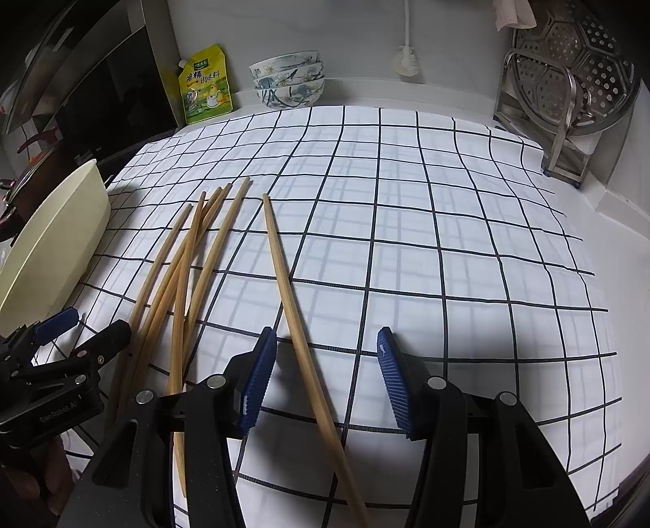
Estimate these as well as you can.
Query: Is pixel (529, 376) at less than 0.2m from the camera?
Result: yes
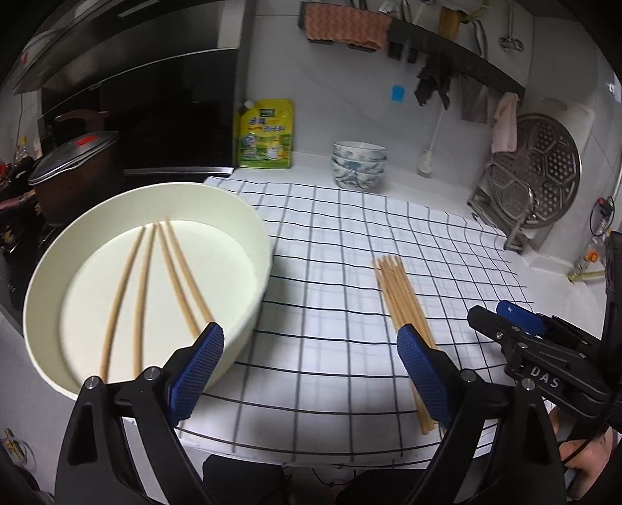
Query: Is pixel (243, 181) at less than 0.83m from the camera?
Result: yes
